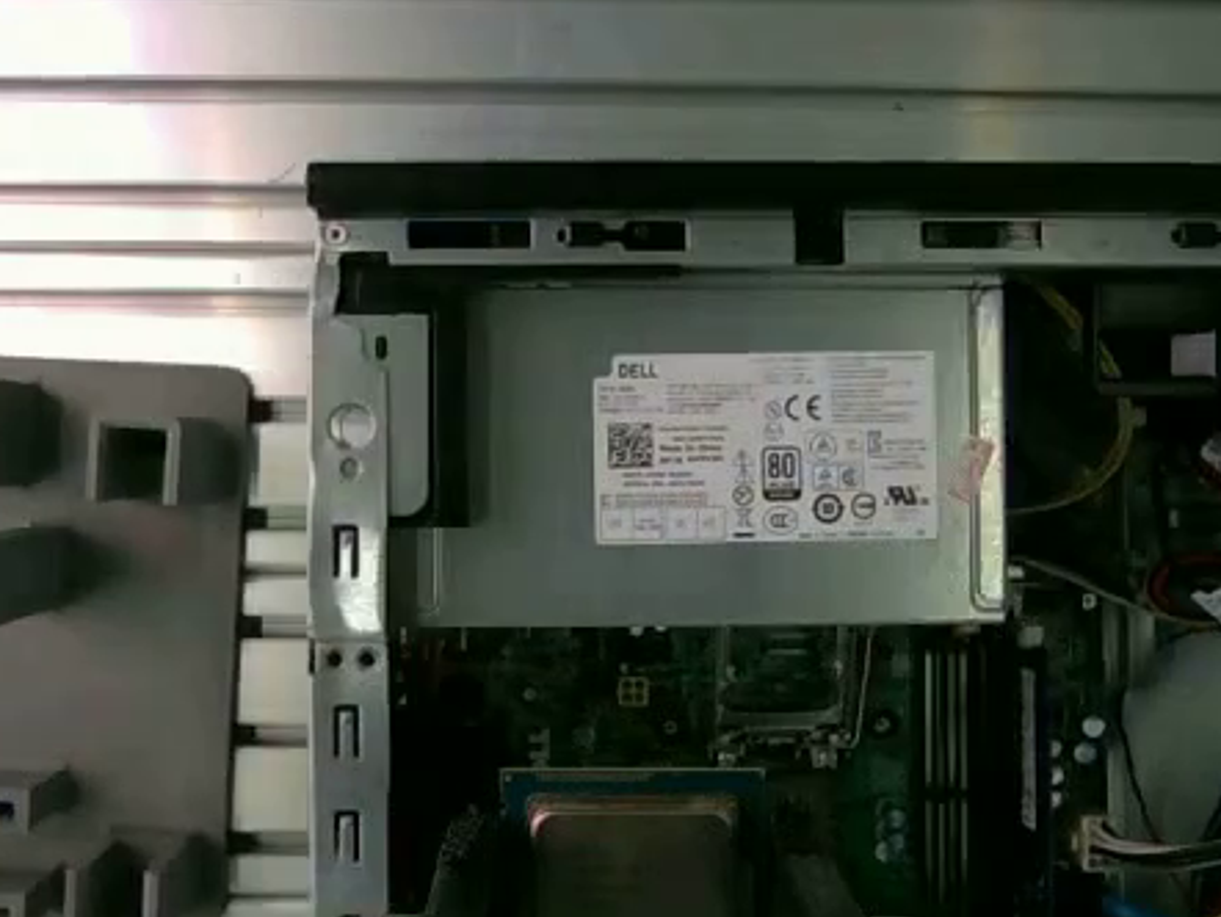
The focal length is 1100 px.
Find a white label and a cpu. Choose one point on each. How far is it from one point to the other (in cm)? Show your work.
White label: at (711, 462), depth ~ 24.8 cm
Cpu: at (631, 910), depth ~ 14.8 cm
Difference across the image ~ 6.2 cm
Depth difference = 24.8 - 14.8 = 10.0 cm
Straight-line distance = sqrt(difference across the image**2 + depth difference**2) = sqrt(6.2**2 + 10.0**2) = 11.8 cm
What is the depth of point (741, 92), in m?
0.408
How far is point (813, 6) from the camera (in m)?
0.409
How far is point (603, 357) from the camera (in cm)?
24.8
